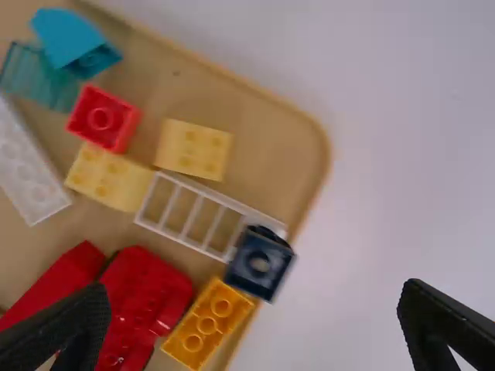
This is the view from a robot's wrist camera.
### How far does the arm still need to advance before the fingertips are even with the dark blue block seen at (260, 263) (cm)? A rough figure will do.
The dark blue block seen at (260, 263) is 7 cm ahead.

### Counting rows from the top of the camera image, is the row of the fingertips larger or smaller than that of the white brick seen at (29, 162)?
The row number is larger for the fingertips.

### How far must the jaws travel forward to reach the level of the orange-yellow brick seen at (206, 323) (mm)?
75 mm more.

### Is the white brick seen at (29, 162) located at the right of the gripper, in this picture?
No

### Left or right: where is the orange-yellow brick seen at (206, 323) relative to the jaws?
Left, no doubt.

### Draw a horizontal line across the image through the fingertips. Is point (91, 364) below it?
Yes.

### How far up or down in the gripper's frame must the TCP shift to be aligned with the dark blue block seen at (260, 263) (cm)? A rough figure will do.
For the arm to point straight at the dark blue block seen at (260, 263), its up/down shift in the gripper's frame is 4 cm down.

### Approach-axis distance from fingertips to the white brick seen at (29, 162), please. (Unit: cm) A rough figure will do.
Approx. 12 cm.

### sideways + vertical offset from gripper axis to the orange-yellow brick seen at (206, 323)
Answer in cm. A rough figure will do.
Aligning the claw with the orange-yellow brick seen at (206, 323) in the gripper frame takes 3 cm to the left and 10 cm down.

